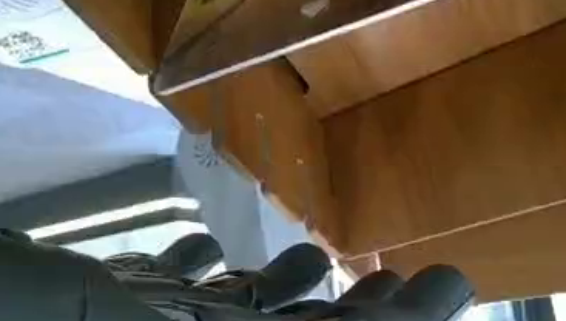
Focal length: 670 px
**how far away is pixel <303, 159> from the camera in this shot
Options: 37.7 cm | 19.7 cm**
19.7 cm

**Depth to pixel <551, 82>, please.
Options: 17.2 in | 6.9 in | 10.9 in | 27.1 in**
6.9 in

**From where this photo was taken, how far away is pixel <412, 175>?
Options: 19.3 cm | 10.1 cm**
19.3 cm

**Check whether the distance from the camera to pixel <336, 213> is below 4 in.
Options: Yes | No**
No

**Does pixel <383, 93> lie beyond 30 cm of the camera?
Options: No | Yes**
No

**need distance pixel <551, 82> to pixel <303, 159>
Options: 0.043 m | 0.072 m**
0.072 m

